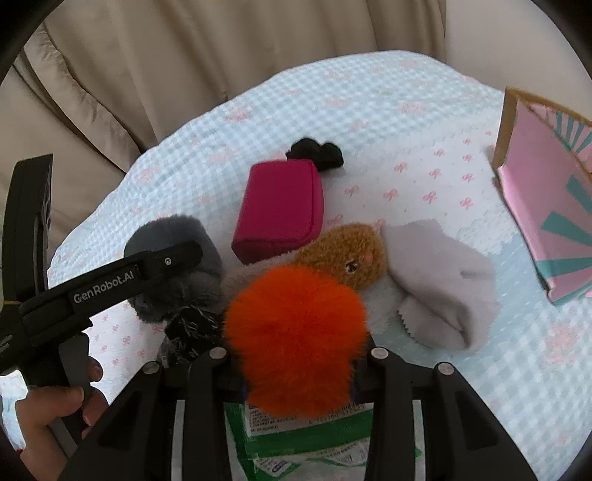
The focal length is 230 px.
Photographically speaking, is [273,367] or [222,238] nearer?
[273,367]

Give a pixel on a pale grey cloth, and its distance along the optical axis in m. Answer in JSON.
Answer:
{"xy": [440, 289], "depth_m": 0.132}

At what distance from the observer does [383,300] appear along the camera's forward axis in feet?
0.496

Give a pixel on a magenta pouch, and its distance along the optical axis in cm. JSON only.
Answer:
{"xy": [281, 207], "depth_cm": 17.9}

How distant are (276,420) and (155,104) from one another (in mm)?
656

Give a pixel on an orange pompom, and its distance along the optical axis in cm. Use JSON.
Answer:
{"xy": [296, 340], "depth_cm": 8.3}

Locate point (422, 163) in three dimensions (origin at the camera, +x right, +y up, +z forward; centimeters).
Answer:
(13.8, 9.7, 20.5)

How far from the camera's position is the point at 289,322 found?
87 millimetres

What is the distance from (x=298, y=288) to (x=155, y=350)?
0.185 meters

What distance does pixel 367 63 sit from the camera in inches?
13.66

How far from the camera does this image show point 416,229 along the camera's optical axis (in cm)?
16.9

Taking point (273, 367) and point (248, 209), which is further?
point (248, 209)

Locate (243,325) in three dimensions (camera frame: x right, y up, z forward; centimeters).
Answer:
(-2.1, -3.0, 9.0)

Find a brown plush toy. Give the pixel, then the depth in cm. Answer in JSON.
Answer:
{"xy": [348, 259], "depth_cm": 13.3}

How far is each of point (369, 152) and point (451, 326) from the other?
0.201 metres

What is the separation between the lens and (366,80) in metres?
0.327

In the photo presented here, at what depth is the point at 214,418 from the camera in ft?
0.158

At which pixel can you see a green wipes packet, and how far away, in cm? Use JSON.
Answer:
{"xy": [303, 444], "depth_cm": 8.3}

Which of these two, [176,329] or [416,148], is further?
[416,148]

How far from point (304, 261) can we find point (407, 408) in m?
0.100

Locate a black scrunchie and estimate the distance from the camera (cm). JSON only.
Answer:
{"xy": [315, 154], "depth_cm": 21.1}

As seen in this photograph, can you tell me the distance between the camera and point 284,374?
0.079 m

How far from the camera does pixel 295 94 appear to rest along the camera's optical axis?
0.340 m
